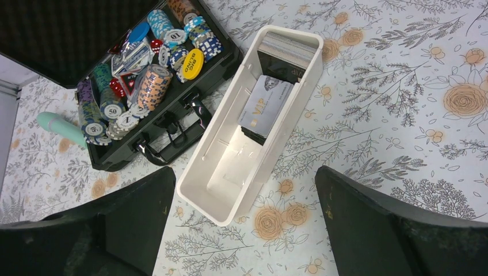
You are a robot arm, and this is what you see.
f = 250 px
the white tray seen at (224,177) sideways distance from gripper:
Left by 1.3 inches.
